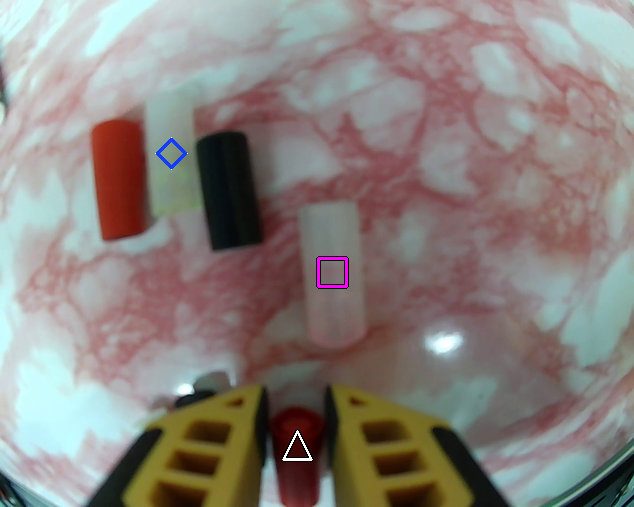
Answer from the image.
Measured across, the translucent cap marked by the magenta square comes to 0.016 meters.
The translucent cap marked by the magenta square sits 0.083 meters from the camera.
